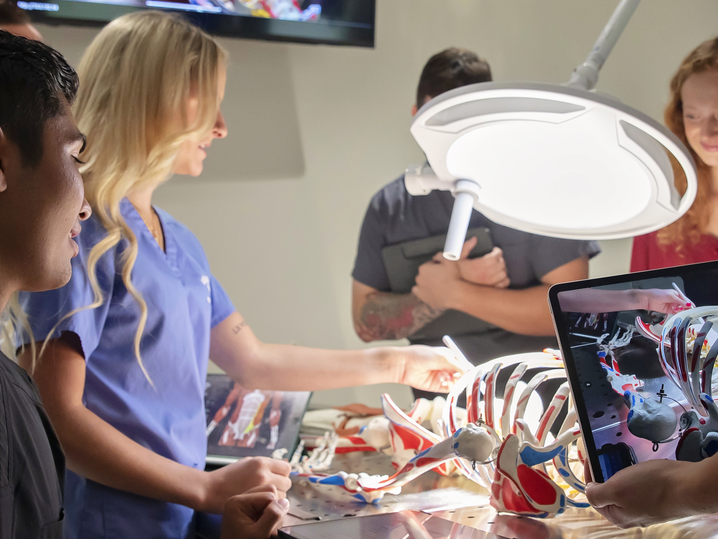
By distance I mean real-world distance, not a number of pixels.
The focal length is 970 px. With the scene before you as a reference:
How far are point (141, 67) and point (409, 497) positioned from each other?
31.0 inches

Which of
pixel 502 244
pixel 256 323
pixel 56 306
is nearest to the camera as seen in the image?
pixel 56 306

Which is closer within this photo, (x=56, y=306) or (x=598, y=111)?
(x=598, y=111)

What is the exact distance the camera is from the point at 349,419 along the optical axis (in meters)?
1.98

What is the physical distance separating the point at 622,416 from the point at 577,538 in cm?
15

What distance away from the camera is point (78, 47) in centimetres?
301

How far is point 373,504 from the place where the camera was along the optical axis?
136cm

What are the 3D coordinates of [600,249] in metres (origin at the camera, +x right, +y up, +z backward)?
(0.66, 0.05, -2.61)

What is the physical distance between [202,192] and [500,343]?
1.25 metres

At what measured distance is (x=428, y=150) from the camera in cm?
116

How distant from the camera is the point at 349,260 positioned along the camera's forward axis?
3430 mm

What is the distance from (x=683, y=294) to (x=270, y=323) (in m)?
2.29

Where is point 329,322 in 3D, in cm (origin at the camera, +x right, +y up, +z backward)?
(-10, -19, -340)

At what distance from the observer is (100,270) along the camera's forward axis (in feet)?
4.59

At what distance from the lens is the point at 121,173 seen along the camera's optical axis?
59.4 inches

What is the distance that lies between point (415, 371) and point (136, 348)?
1.91ft

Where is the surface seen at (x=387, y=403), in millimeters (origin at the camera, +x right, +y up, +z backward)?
(48, -220, -1594)

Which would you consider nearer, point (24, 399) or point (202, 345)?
point (24, 399)

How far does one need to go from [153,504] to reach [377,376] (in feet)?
1.93

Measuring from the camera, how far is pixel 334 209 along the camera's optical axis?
3.41 m

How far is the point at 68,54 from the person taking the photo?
301cm

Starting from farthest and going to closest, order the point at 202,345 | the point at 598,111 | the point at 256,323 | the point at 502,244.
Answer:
the point at 256,323 > the point at 502,244 > the point at 202,345 > the point at 598,111

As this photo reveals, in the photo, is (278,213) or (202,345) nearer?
(202,345)
